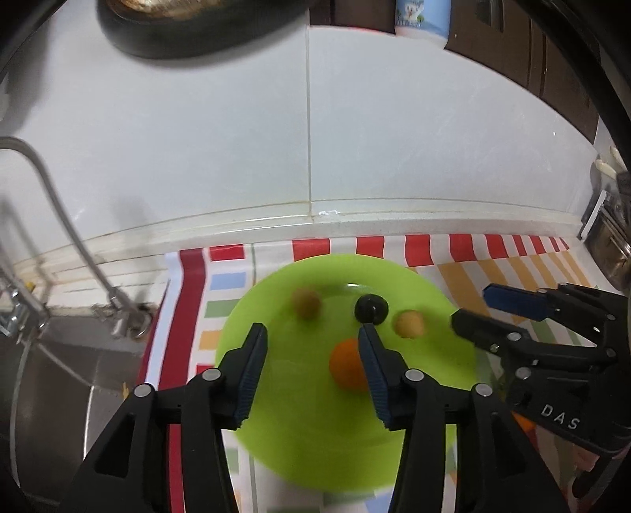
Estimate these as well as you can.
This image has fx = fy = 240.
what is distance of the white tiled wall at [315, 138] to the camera Approximately 20.7 cm.
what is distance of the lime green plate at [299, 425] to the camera Approximately 14.9 cm.
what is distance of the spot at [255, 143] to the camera Approximately 20.3 cm.
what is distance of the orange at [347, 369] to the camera Approximately 15.5 cm.
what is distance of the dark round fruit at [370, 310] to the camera Approximately 20.0 cm.
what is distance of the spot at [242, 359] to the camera Approximately 9.0 cm.
